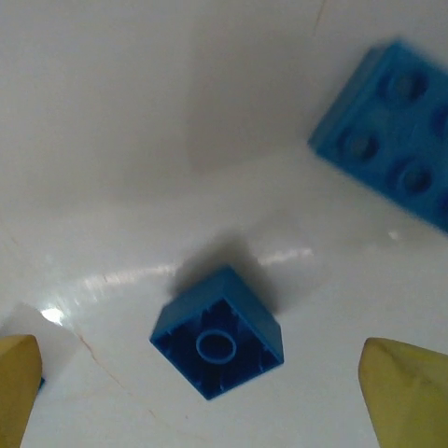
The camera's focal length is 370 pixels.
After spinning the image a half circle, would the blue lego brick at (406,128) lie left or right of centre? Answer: left
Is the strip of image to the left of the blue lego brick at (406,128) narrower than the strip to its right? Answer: no
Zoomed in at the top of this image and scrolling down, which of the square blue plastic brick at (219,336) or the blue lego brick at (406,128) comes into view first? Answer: the blue lego brick
